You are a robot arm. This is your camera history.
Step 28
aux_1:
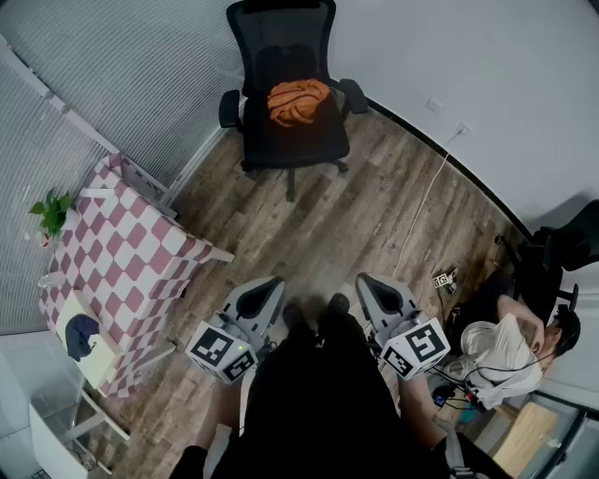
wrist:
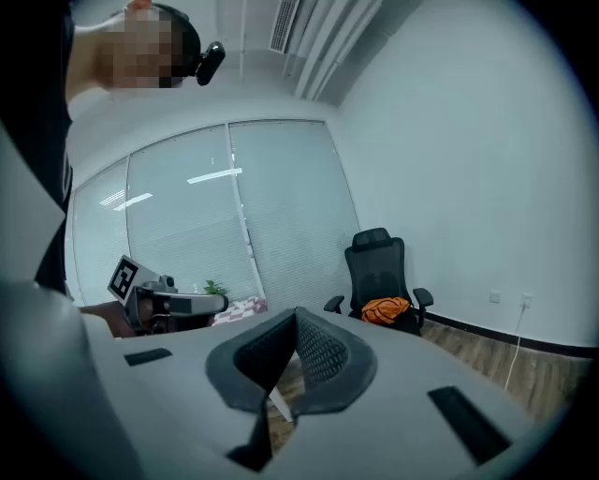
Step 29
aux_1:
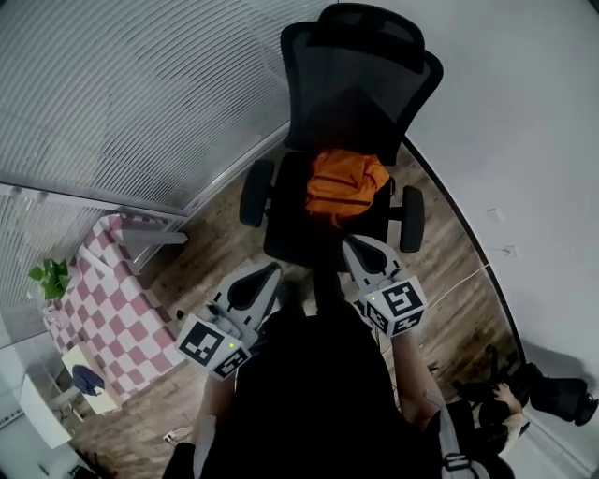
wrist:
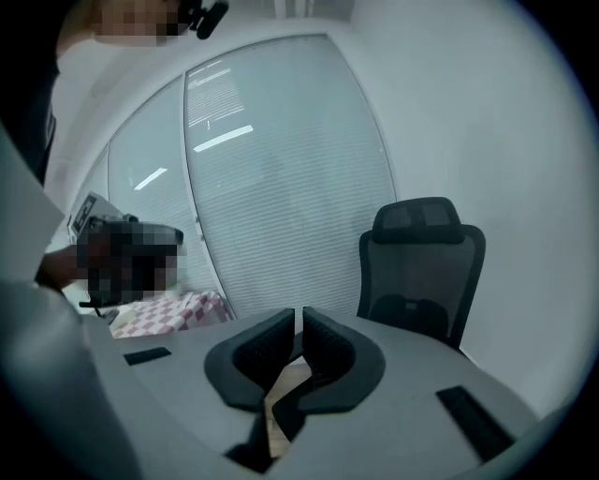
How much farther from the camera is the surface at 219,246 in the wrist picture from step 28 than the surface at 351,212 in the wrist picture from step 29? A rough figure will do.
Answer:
0.35m
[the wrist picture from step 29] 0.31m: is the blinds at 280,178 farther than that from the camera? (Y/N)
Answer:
Y
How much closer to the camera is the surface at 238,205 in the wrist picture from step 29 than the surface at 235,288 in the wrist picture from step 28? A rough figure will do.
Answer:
0.36m
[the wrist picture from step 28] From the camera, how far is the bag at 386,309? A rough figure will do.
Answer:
~0.72m
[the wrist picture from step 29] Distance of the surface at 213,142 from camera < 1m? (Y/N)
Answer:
Y
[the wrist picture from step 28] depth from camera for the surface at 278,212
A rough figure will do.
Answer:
~1.20m
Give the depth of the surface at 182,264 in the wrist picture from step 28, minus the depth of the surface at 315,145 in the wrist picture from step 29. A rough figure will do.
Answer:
0.31m
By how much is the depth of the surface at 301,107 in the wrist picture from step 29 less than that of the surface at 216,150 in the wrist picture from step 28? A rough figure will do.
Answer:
0.48m
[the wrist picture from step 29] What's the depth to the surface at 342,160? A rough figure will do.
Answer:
~0.65m
